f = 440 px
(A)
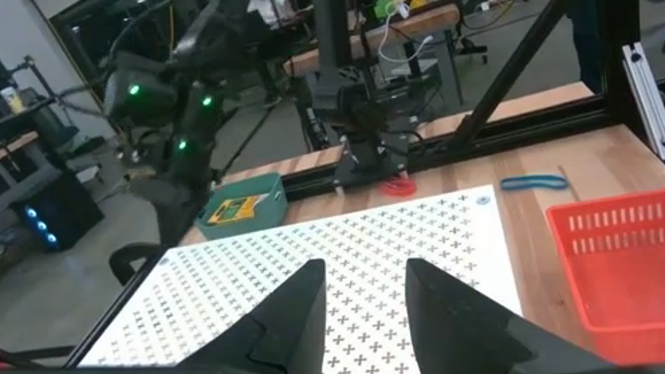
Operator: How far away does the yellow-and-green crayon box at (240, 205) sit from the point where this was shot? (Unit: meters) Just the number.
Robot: 0.72
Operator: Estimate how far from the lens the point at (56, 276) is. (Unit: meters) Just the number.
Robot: 2.89
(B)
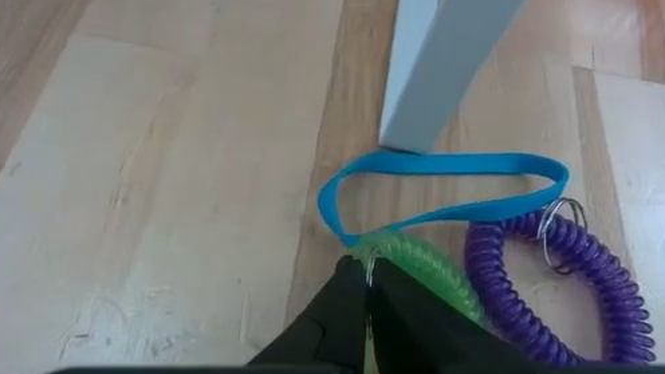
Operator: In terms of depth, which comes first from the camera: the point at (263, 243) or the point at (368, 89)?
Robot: point at (263, 243)
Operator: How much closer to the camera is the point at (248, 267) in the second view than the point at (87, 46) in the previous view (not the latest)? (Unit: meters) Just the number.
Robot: 4.52
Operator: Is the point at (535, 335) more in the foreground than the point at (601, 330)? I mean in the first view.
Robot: Yep
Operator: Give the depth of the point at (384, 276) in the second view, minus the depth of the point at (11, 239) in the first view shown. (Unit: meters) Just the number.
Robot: -3.40
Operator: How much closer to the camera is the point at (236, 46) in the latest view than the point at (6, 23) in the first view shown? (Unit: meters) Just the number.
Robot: 3.96
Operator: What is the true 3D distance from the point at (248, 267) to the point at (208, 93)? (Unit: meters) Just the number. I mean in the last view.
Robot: 0.06
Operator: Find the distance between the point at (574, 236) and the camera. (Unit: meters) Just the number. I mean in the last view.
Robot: 0.13
